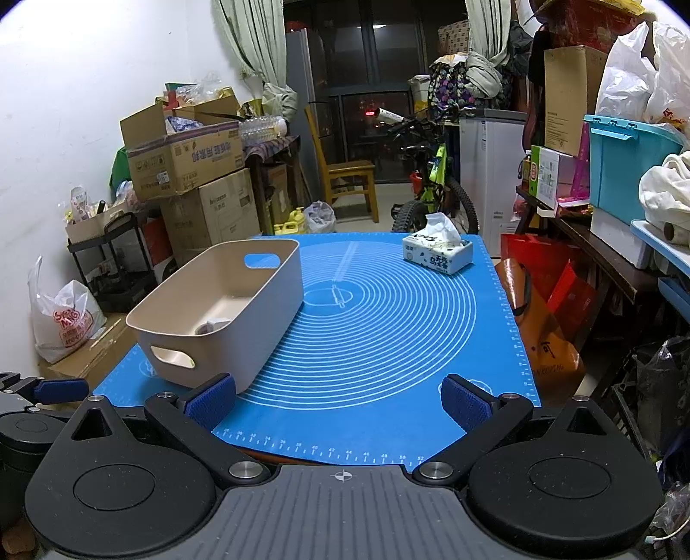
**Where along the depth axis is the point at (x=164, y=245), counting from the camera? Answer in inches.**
Somewhere near 49.9 in.

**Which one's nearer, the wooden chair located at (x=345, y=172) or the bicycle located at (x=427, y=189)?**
The bicycle, by the look of it.

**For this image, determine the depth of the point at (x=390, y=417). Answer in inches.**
14.5 in from the camera.

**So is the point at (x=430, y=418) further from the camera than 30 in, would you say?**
nope

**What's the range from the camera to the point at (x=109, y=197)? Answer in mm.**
It's about 1289 mm away.

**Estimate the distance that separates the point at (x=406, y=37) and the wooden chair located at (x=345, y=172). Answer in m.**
Roughly 1.892 m.

